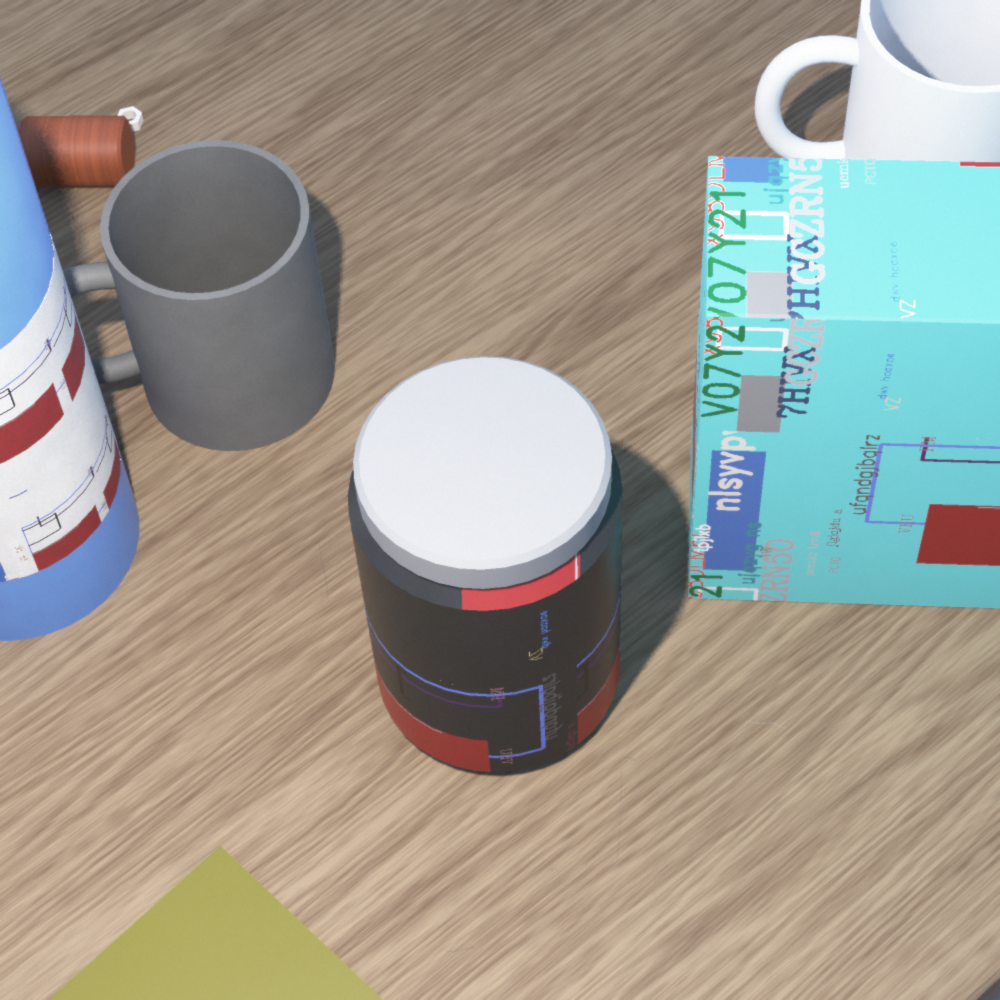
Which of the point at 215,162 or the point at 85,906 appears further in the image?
the point at 215,162

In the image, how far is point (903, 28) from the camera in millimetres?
866

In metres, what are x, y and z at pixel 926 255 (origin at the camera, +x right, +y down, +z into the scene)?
(0.129, -0.074, 0.667)

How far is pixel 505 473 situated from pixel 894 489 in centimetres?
14.4

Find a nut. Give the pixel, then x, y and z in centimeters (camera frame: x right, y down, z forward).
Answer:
(132, 115), at (-15.6, -16.4, 93.5)

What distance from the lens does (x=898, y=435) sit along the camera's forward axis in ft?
2.305

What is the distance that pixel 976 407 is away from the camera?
2.256ft

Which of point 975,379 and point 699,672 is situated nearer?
point 975,379

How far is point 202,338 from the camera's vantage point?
78.0cm

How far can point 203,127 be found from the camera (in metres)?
0.932

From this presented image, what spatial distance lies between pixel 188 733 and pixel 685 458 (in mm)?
212

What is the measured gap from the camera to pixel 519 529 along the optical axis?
65.4 centimetres

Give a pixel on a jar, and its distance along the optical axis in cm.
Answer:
[490, 561], 64.9 cm

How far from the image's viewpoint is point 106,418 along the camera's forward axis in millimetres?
767

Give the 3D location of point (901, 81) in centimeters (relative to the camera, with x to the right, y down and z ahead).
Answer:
(14.7, -15.3, 80.4)

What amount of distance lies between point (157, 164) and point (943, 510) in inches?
12.12

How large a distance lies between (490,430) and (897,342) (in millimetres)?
126

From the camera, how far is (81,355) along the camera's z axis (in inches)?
28.62
